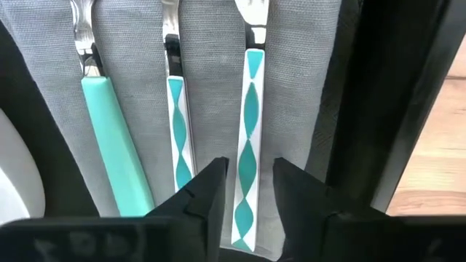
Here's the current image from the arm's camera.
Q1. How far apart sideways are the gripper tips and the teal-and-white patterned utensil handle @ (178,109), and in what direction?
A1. 3.3 cm left

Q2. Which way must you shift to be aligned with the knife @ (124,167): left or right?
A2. left

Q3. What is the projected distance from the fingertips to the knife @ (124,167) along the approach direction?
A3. 0.8 cm

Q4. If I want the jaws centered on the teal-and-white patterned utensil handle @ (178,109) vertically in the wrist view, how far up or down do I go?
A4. 2.9 cm up

